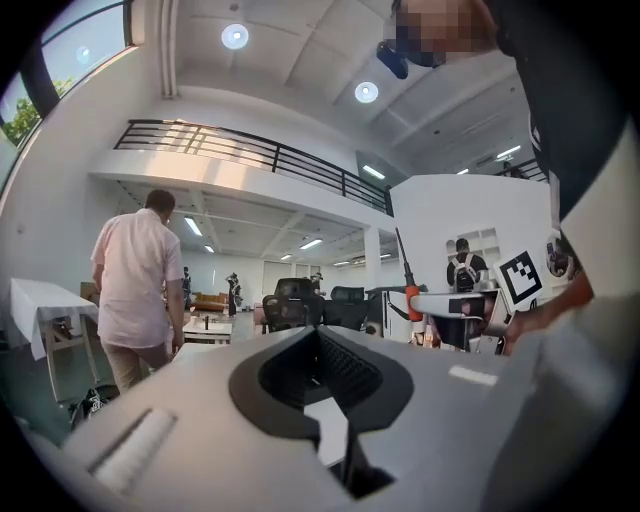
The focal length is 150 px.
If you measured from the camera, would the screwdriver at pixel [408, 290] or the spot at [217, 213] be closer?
the screwdriver at pixel [408, 290]
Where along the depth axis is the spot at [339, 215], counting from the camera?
It's about 2.77 m away.
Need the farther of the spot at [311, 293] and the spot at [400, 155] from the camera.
The farther one is the spot at [400, 155].
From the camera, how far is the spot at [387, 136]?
Roughly 3.94 m.
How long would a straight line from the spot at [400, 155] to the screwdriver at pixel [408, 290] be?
roughly 6.27 m
